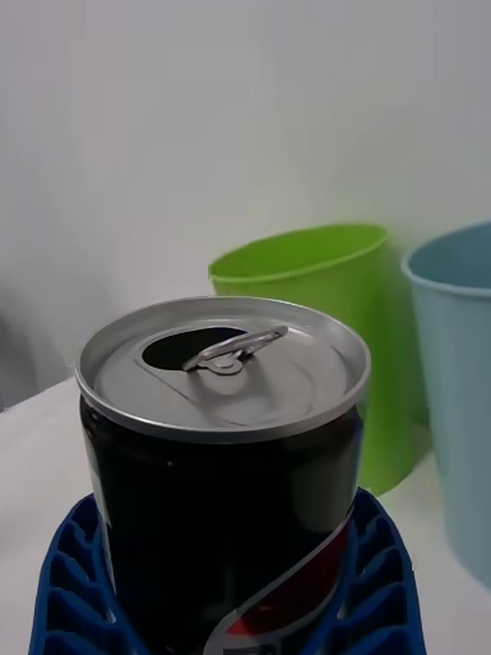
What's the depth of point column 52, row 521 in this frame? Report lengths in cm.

roughly 52.3 cm

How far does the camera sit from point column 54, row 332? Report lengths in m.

roughly 1.394 m

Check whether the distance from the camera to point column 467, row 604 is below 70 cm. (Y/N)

Y

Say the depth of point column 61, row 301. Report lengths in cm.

roughly 124.1 cm

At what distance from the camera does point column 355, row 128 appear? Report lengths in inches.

roughly 18.2 in

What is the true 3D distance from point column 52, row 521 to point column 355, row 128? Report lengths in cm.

roughly 49.9 cm

